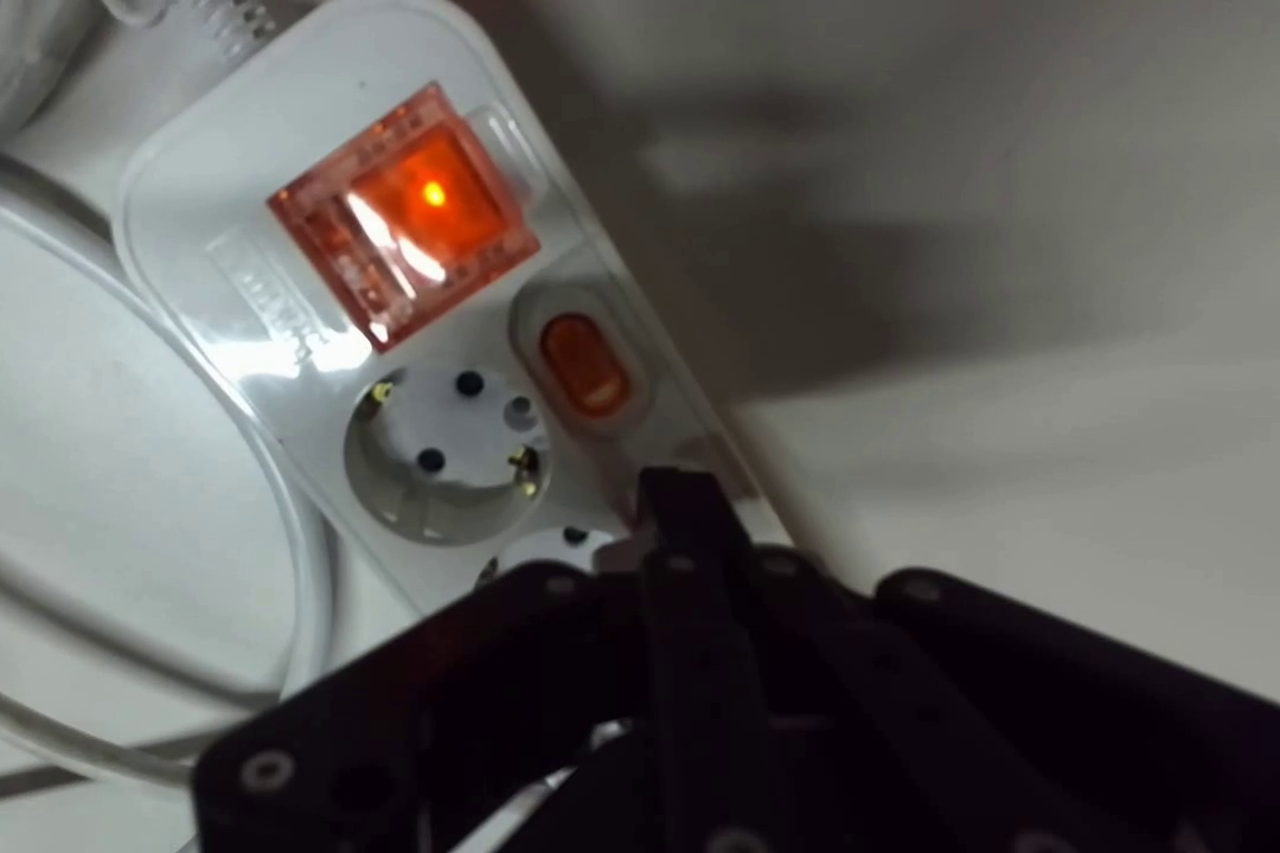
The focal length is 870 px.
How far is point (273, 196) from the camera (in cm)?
14.6
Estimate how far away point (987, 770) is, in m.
0.078
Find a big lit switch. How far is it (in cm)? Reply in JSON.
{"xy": [446, 215], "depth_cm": 14.8}
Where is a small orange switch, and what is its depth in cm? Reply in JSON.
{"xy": [586, 365], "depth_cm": 16.1}
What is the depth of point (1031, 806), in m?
0.073
